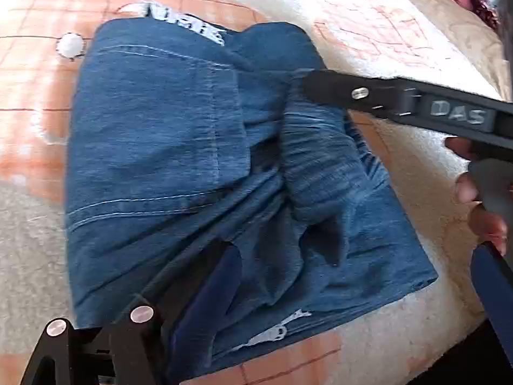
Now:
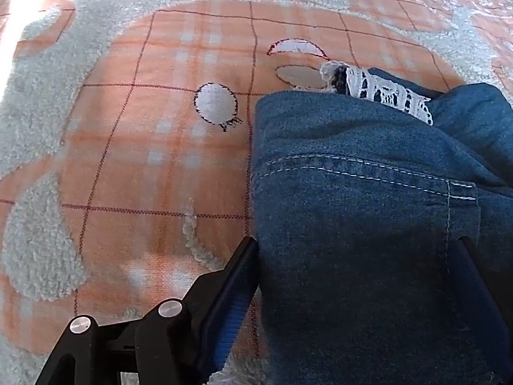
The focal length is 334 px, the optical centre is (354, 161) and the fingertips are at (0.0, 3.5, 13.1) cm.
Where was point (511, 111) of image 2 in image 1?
[309, 45]
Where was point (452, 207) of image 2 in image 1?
[209, 72]
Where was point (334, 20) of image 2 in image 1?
out of view
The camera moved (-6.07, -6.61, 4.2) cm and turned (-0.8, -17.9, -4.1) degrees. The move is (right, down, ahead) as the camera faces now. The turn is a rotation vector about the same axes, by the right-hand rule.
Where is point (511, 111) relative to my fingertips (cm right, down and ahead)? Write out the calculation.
Match in image 1: (309, 45)
Lens distortion: too large to triangulate
Depth: about 21.5 cm
Right of the camera: about 11.1 cm
Down from the camera: about -3.5 cm
Offset = (right, down, depth) - fingertips = (11.1, -3.5, 21.5) - (0.0, 3.5, 13.1) = (11.1, -7.0, 8.4) cm
If I closed now, would that point be between the fingertips? no
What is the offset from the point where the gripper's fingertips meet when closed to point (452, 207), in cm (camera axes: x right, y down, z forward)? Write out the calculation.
Match in image 1: (209, 72)
Lens distortion: too large to triangulate
Depth: about 12.2 cm
Right of the camera = (x - centre x) * depth / focal length = (452 - 354) * 12.2 / 334 = 3.6 cm
Down from the camera = (y - centre y) * depth / focal length = (207 - 161) * 12.2 / 334 = 1.7 cm
Offset = (right, down, depth) - fingertips = (3.6, 1.7, 12.2) - (0.0, 3.5, 13.1) = (3.6, -1.8, -0.9) cm
If I closed now, would that point be between the fingertips? no
